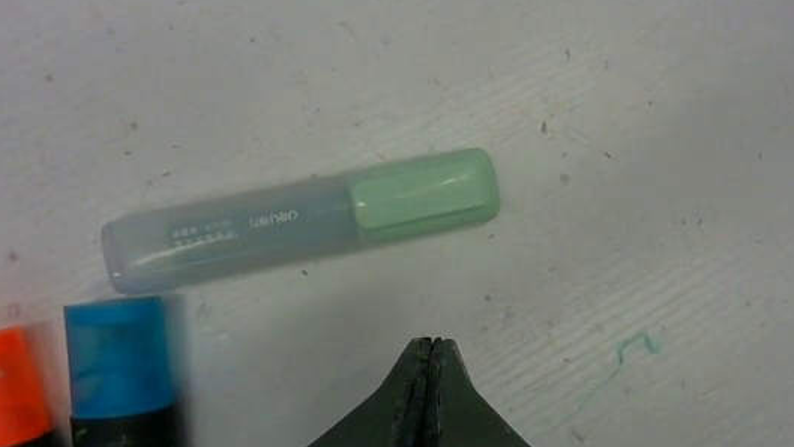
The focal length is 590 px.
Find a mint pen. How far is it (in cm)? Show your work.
Location: (237, 230)
Opposite edges: (106, 260), (497, 181)
Span in the image = √((497 - 106)² + (260 - 181)²) = 399 px
Real span ≈ 12.4 cm
Distance = focal length · real span / span in the image = 590 · 12.4 / 399 = 18.3 cm
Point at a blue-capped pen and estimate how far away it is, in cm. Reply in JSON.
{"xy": [123, 396], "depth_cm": 16.3}
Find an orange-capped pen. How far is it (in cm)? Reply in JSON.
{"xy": [9, 413], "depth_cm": 16.1}
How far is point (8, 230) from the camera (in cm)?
17.4
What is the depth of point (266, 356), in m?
0.184
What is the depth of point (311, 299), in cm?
18.6
